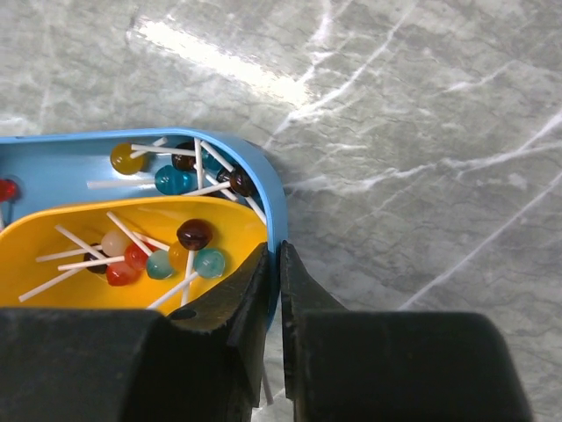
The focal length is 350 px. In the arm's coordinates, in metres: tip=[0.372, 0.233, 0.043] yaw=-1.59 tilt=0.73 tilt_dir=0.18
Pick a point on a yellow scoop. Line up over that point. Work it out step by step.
Yellow scoop: pixel (32, 237)
Spot straight below the gripper: (275, 252)
Offset right in the image ≈ -0.106 m
Offset up in the image ≈ 0.006 m
Image right, in the arm's axes = (cos(yaw), sin(yaw)) = (cos(-1.59), sin(-1.59)) = (-0.019, -1.000)
Image up, in the arm's axes = (-sin(yaw), cos(yaw)) = (1.000, -0.019)
Move = offset right × image right + offset up × image up = -0.106 × (-0.019, -1.000) + 0.006 × (1.000, -0.019) = (0.008, 0.106) m
New position = tip + move = (0.372, 0.233) + (0.008, 0.106) = (0.380, 0.339) m
Distance to move = √(0.008² + 0.106²) = 0.106 m
Lined up to begin with (within 0.02 m)? 0.106 ≥ 0.02, so no
